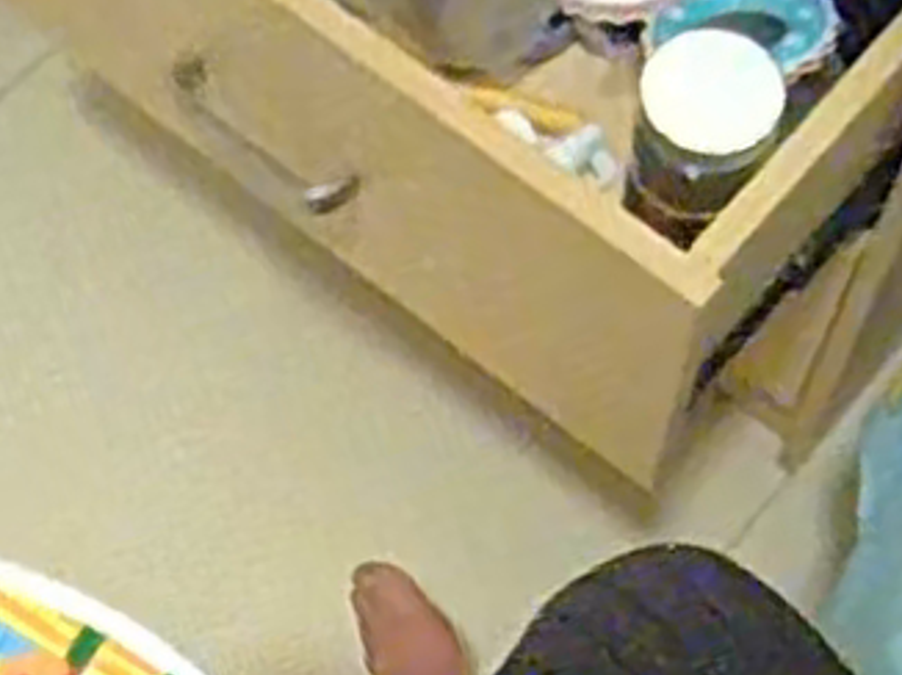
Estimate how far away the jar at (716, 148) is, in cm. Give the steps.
Edges: (689, 29), (689, 241)
True span ≈ 8.7 cm
Apparent span = 241 - 29 = 212 px
Focal length ≈ 1710 px
Depth = focal length × true span / apparent span = 1710 × 8.7 / 212 = 70.2 cm
